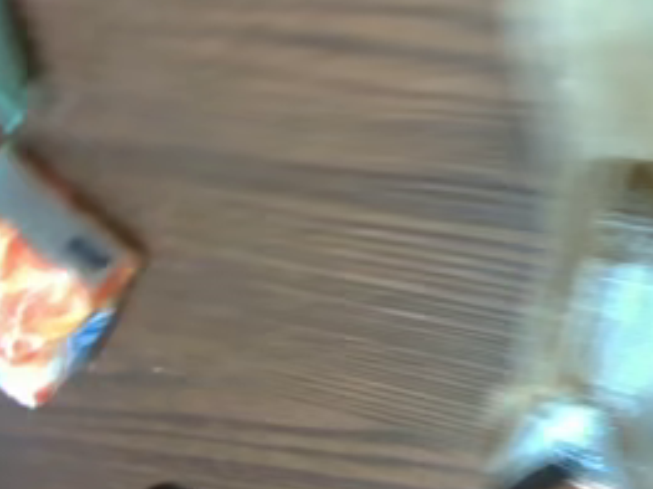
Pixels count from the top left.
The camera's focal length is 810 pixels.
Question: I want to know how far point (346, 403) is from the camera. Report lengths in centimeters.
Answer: 26.1 centimeters

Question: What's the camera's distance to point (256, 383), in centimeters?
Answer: 27.8 centimeters

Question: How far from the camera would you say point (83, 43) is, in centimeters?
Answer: 23.1 centimeters

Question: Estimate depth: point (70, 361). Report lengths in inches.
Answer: 11.4 inches

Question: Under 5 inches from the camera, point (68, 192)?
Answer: no

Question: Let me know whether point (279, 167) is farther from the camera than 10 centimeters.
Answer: yes

